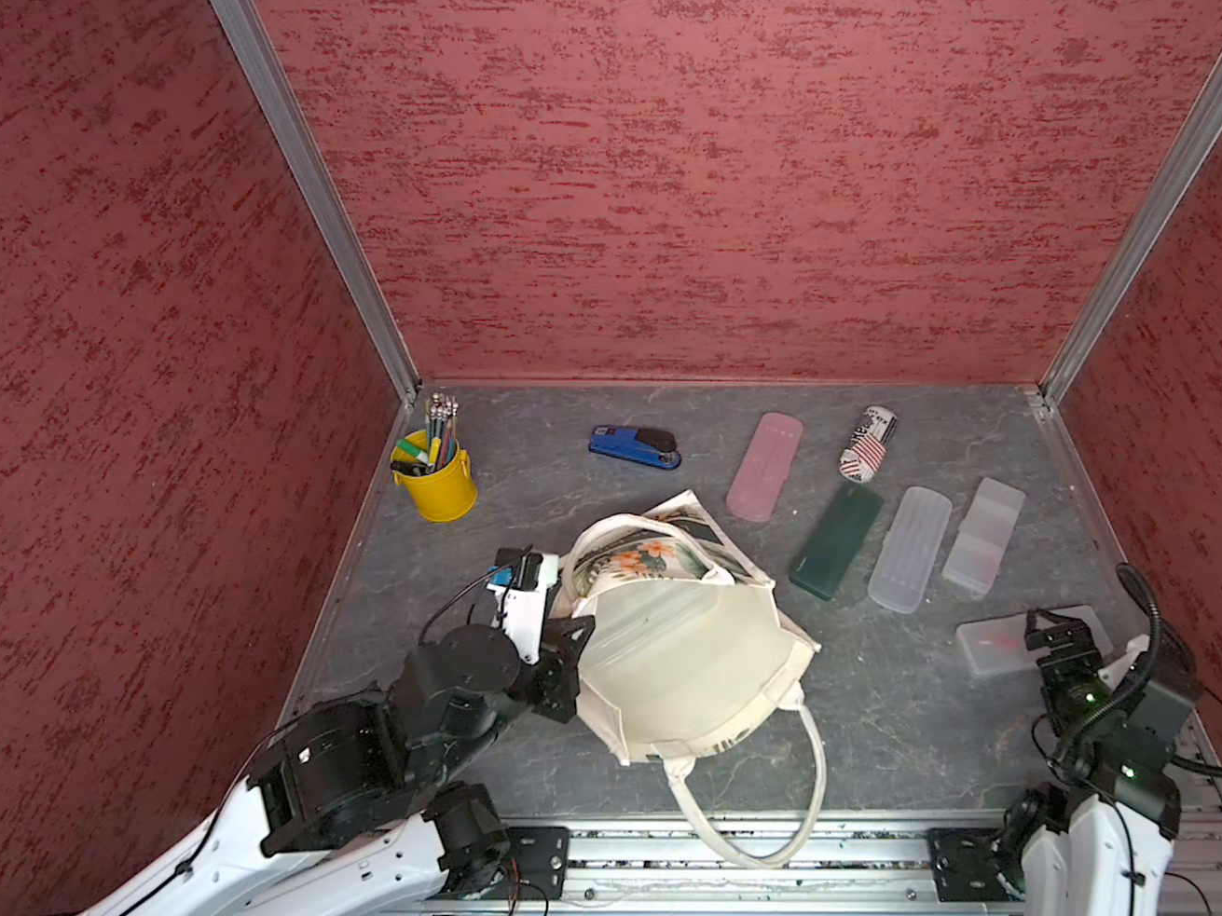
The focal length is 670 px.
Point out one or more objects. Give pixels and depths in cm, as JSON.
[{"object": "green pencil case", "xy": [839, 538], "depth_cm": 103.3}, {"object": "yellow pen cup", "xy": [430, 459], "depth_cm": 98.6}]
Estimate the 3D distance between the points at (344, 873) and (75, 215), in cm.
62.9
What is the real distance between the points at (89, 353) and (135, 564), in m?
0.209
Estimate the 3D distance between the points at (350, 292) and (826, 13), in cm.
80.2
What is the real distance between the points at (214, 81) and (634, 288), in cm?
57.5
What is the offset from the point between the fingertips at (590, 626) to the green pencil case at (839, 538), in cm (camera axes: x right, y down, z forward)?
32.0, -3.9, 36.7
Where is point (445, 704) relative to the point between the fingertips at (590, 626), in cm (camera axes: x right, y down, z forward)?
-6.0, -0.6, -21.8
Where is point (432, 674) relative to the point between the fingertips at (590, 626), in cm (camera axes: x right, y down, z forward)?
-6.6, -2.8, -22.5
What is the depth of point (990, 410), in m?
1.202
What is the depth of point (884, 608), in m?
0.961
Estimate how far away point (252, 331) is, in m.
0.834
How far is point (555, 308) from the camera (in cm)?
113.6
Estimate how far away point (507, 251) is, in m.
1.045
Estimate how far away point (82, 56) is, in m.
0.608
